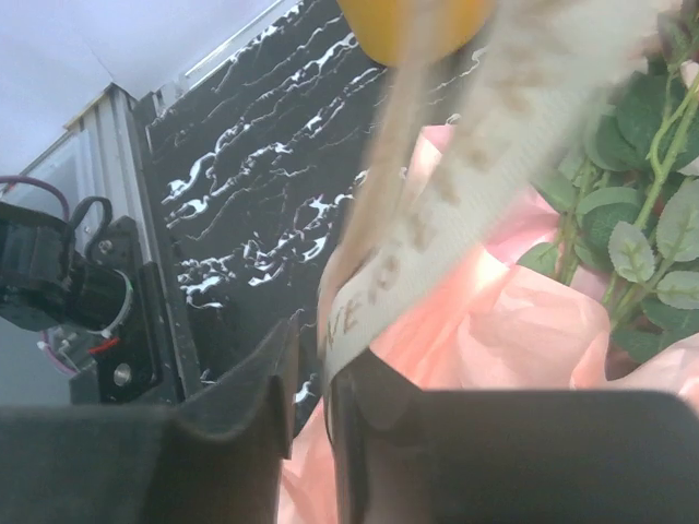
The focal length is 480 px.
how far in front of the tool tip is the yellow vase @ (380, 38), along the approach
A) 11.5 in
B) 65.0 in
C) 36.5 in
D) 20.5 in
A) 11.5 in
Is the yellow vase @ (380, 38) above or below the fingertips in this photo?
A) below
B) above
B) above
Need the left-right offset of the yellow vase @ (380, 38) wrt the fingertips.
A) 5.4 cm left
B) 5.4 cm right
B) 5.4 cm right
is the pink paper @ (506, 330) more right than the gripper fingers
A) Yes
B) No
A) Yes
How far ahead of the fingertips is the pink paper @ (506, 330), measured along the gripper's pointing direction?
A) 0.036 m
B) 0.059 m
A) 0.036 m
